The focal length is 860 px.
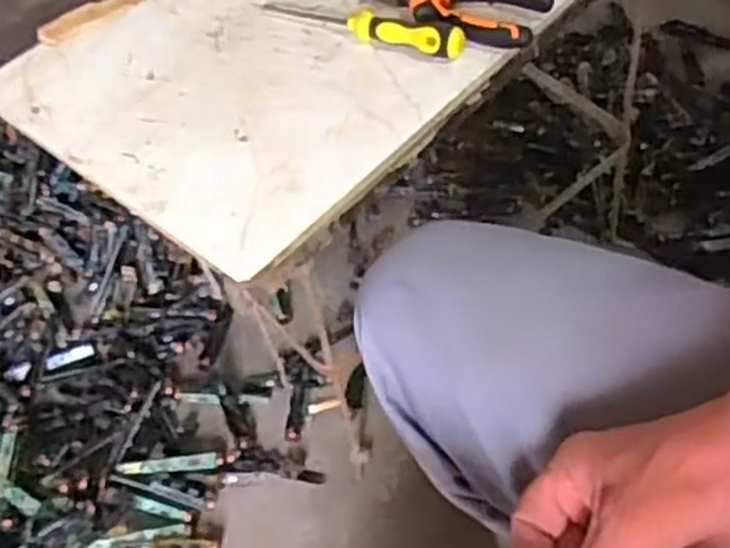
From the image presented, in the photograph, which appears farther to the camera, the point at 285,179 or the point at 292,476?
the point at 292,476

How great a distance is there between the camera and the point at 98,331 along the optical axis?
40.85 inches

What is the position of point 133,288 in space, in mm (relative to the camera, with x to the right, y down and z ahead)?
(-276, 18, 1058)

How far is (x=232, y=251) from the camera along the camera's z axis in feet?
1.680

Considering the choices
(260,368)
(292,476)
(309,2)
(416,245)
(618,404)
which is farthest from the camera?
(260,368)

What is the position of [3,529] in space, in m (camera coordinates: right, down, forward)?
(-0.349, 0.248, 0.860)

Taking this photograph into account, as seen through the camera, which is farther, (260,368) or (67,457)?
(260,368)

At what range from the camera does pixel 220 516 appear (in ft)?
2.922

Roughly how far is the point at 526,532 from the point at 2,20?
1.805 ft

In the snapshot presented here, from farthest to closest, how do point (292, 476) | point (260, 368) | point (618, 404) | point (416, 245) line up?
point (260, 368)
point (292, 476)
point (416, 245)
point (618, 404)

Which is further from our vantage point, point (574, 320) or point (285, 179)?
point (285, 179)

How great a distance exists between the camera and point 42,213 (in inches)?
43.63

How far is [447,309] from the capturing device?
468 millimetres

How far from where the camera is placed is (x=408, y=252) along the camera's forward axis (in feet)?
1.623

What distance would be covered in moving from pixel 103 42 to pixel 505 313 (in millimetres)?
374

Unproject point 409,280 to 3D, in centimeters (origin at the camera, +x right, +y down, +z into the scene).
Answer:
(2.6, 0.4, 48.4)

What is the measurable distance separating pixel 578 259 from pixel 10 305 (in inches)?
31.86

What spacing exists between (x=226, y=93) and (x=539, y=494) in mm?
347

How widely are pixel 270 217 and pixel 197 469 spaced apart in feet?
1.538

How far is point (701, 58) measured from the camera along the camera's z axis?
1136mm

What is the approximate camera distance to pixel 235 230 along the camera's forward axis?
519mm

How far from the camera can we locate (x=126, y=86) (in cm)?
61.2

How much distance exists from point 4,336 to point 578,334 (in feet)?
2.637
